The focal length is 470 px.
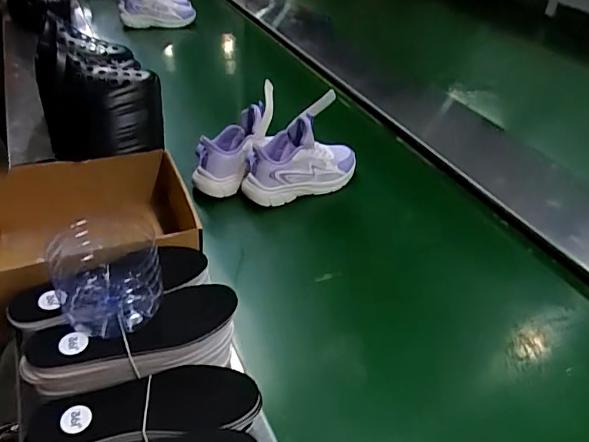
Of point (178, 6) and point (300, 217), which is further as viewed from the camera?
point (178, 6)

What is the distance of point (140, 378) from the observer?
1.616ft

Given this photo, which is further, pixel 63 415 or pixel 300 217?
pixel 300 217

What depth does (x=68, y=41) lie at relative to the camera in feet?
2.652

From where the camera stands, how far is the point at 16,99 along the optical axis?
3.643 ft

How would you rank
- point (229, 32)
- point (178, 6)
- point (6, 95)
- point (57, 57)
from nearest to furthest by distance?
point (57, 57), point (6, 95), point (178, 6), point (229, 32)

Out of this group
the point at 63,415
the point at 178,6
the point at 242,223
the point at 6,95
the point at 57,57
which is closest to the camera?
the point at 63,415

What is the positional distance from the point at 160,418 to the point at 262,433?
11.1 centimetres

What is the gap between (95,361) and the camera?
0.463 metres

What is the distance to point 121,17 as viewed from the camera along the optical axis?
1544 millimetres

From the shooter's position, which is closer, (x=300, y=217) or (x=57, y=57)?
(x=57, y=57)

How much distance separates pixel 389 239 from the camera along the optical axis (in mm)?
796

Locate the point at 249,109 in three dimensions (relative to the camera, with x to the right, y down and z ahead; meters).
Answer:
(-0.082, -0.205, 0.867)

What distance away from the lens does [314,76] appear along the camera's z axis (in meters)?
1.407

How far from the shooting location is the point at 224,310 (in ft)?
1.712

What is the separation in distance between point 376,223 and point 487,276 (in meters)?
0.200

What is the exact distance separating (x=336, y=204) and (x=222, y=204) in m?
0.214

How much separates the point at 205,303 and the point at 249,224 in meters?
0.310

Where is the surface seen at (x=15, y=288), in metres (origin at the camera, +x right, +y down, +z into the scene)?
(-0.308, 0.074, 0.519)

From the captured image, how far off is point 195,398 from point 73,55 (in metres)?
0.537

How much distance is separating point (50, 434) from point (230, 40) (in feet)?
4.751

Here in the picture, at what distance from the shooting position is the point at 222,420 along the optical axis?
0.460m

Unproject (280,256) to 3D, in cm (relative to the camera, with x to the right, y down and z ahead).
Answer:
(-2.2, 5.7, 75.6)
